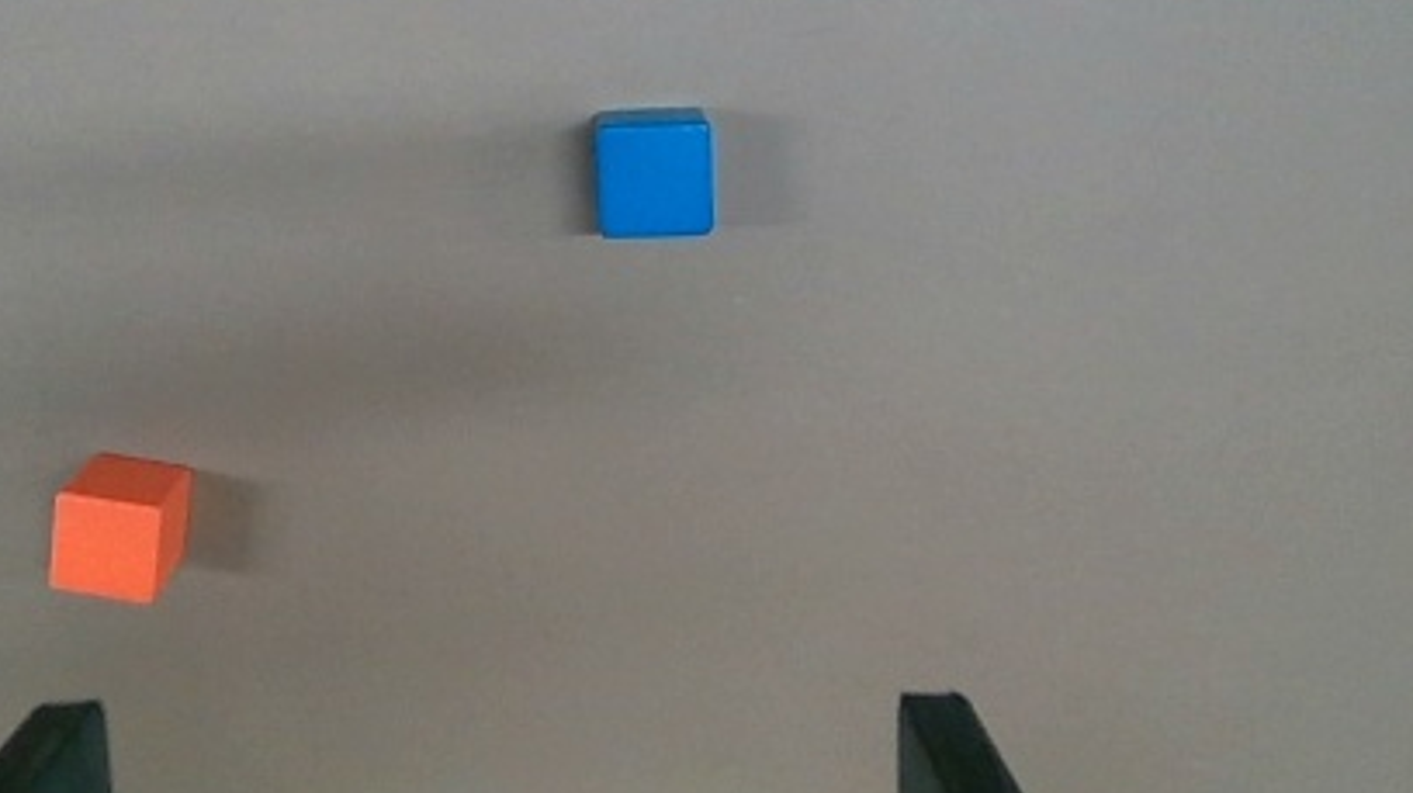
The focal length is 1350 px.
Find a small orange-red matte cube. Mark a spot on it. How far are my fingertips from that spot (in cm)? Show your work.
Where the fingertips would meet: at (505, 718), depth ≈ 16.4 cm
Small orange-red matte cube: at (126, 510), depth ≈ 61.6 cm
Forward = object depth − fingertip depth = 61.6 − 16.4 = 45.2 cm
Right of the fingertips ≈ -20.5 cm
Down from the fingertips ≈ 6.9 cm
Total distance = √(forward² + right² + down²) = √(45.2² + (-20.5)² + 6.9²) = 50.1 cm
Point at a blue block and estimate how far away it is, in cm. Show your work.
Location: (649, 154)
Edges: (651, 108), (657, 236)
Span in the image = √((657 − 651)² + (236 − 108)²) = 128 px
Real span ≈ 5.6 cm
Distance from the camera = focal length × real span / span in the image = 1350 × 5.6 / 128 = 59.1 cm
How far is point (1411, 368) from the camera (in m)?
0.639
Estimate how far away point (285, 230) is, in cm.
63.5
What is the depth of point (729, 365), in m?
0.645
